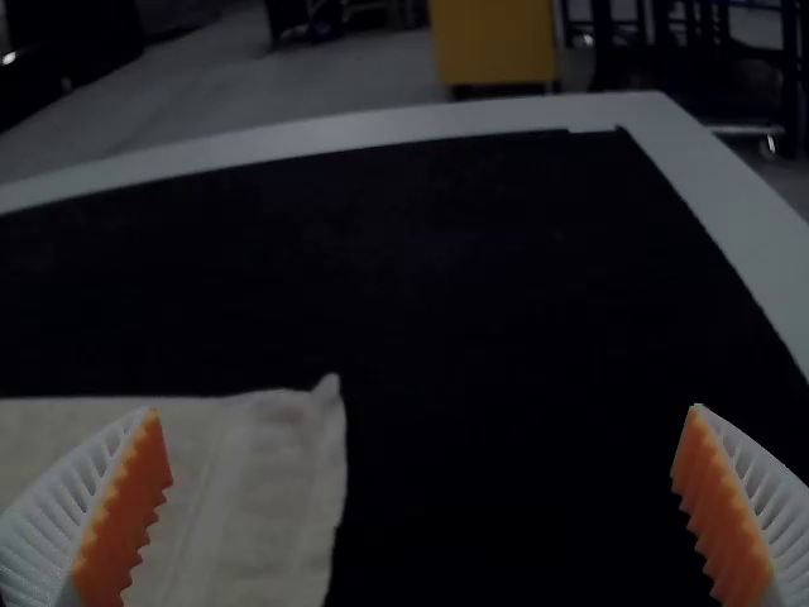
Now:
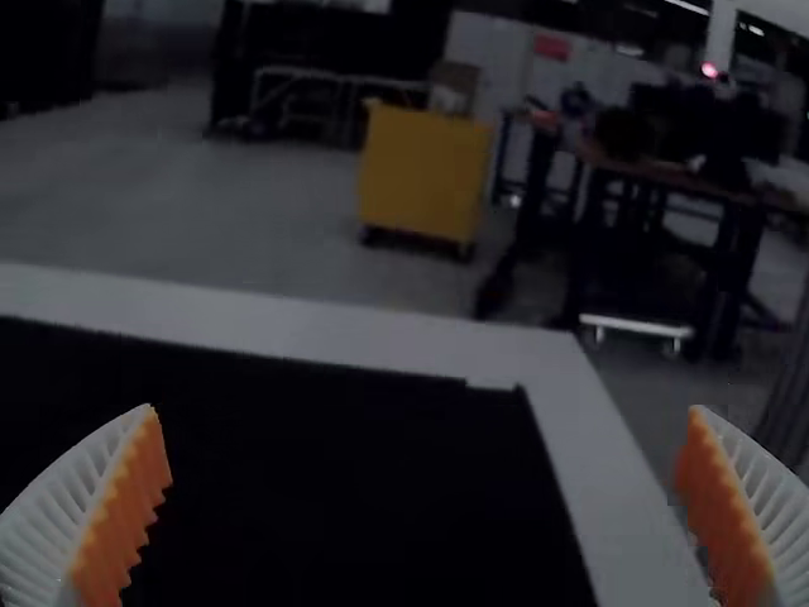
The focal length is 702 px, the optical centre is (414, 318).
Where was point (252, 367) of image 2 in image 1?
[352, 156]
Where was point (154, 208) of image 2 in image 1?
[236, 119]
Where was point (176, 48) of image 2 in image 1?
out of view
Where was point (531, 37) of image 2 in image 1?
out of view
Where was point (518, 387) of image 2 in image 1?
[619, 127]
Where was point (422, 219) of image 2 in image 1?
[503, 67]
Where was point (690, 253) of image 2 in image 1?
[763, 58]
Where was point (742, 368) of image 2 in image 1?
out of view
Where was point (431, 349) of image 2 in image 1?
[528, 116]
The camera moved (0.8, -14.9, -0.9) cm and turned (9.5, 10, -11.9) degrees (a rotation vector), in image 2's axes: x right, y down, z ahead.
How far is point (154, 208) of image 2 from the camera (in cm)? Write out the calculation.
Match in image 1: (236, 119)
Lens distortion: too large to triangulate
Estimated depth: about 357.7 cm
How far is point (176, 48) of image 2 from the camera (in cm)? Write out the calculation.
Match in image 1: out of view, so can't triangulate
Estimated depth: about 674.2 cm
